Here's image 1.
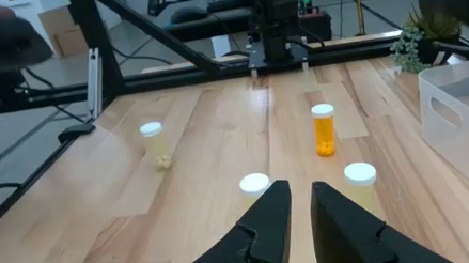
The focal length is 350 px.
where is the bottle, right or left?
Left.
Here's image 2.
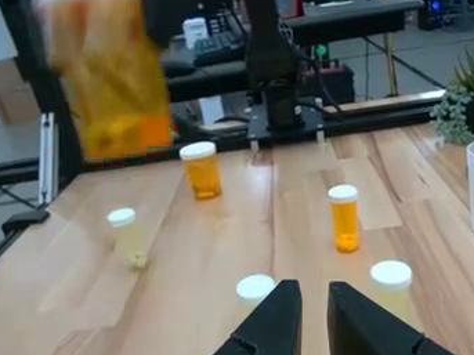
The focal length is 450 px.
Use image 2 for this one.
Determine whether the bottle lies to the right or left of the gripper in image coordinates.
Left.
